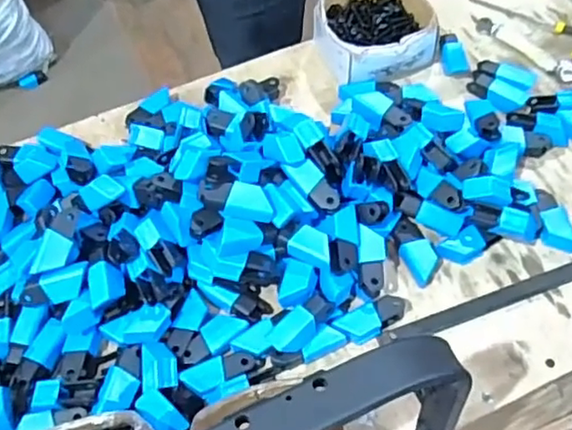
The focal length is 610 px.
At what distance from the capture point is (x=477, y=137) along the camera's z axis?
809 mm

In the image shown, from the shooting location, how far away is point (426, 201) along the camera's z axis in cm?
75.5

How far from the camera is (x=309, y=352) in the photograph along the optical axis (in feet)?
2.249

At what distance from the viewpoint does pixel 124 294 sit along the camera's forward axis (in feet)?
2.299

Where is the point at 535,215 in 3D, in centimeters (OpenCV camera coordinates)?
(30.6, 0.0, 75.6)

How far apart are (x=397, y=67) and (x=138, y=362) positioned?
0.560 meters

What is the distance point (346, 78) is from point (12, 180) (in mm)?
500

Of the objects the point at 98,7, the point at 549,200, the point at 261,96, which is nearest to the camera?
the point at 549,200

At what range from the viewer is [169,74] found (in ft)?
6.544

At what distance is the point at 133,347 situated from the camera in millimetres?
687

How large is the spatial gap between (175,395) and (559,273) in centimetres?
47.6

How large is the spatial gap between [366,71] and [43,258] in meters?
0.503

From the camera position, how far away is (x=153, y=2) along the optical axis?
234.0 cm

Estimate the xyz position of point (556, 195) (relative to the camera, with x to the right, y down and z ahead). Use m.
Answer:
(0.359, -0.026, 0.818)

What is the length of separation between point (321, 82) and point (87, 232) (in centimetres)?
42.6

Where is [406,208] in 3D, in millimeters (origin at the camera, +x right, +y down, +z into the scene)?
(148, -8, 756)

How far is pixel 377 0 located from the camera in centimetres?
97.6

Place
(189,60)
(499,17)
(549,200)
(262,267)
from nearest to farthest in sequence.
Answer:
(262,267), (549,200), (499,17), (189,60)

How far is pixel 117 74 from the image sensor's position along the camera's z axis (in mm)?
2175

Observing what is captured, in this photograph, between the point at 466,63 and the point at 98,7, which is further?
the point at 98,7

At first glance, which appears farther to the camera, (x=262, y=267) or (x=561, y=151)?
(x=561, y=151)

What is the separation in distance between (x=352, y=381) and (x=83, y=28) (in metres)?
2.115

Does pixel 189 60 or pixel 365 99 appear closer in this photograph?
pixel 365 99
